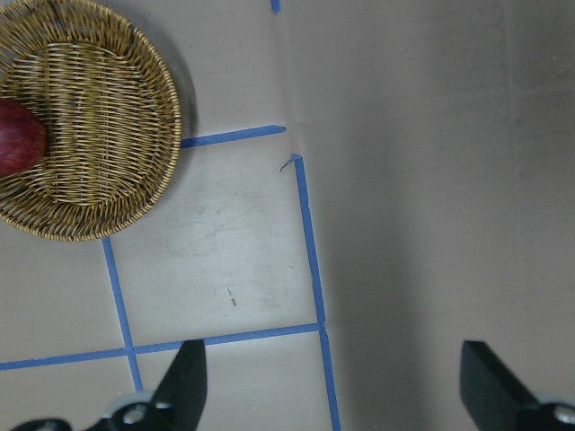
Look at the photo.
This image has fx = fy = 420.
[INFO] depth of the surface at (444, 217) (centimeters): 47.0
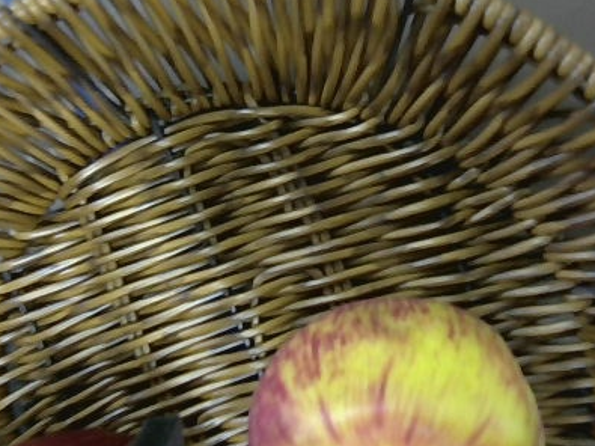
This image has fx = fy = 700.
[INFO] depth of the surface at (258, 214) (centimeters): 19.9
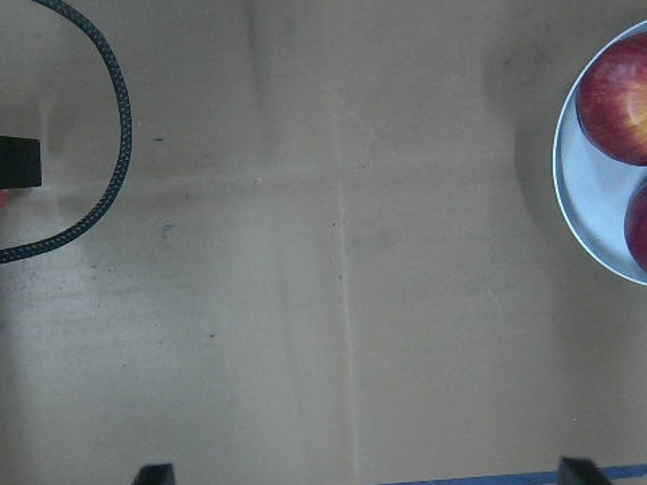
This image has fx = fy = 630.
[INFO] depth of the surface at (361, 14) (centimeters): 41.8
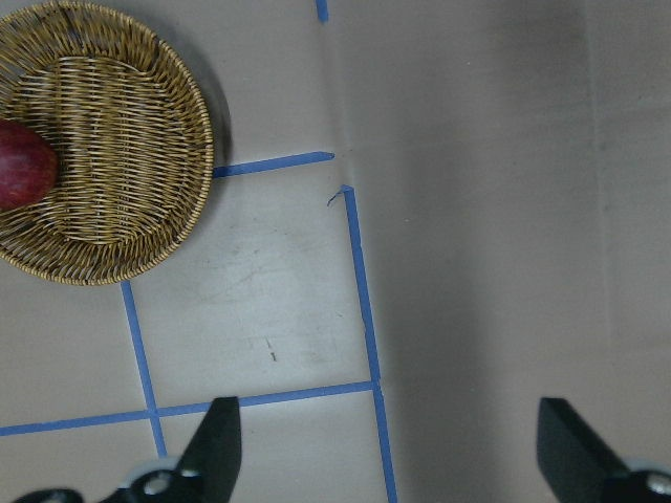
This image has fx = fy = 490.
[INFO] depth of the surface at (157, 147) (centimeters): 46.3
